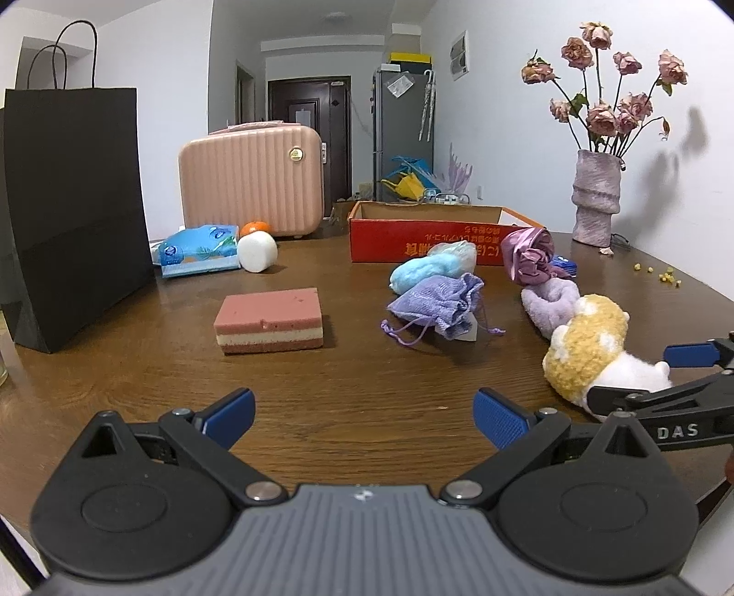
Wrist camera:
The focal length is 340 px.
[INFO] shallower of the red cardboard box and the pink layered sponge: pink layered sponge
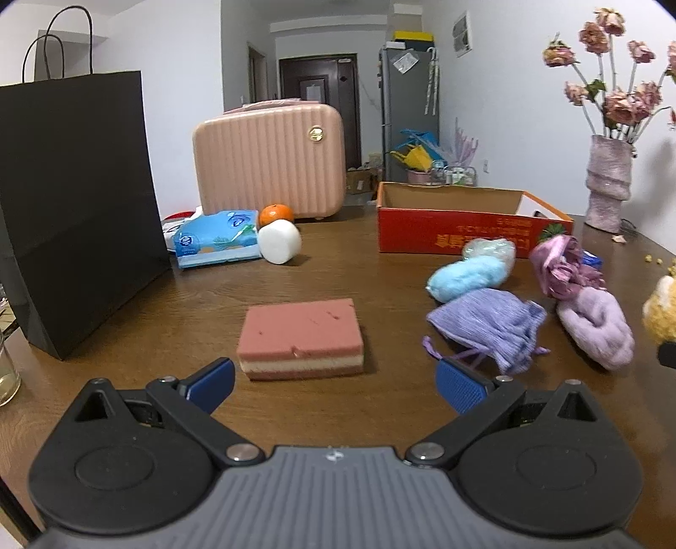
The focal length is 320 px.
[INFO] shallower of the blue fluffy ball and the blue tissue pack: blue fluffy ball
